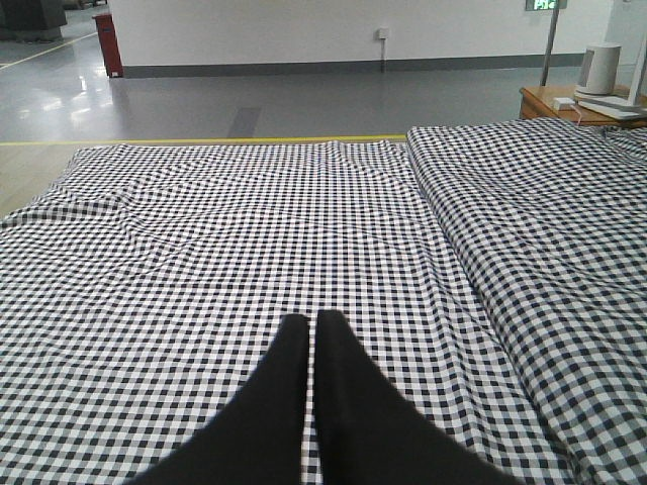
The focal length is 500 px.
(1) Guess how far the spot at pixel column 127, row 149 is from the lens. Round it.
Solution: Its depth is about 61 inches.
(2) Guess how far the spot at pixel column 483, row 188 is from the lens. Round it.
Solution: Its depth is about 42 inches.
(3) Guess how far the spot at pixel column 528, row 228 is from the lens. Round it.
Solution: Its depth is about 35 inches.
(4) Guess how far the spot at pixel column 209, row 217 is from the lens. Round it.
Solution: Its depth is about 44 inches.
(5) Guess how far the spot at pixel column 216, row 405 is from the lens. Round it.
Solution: Its depth is about 26 inches.
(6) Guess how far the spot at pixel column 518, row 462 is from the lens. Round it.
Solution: Its depth is about 23 inches.
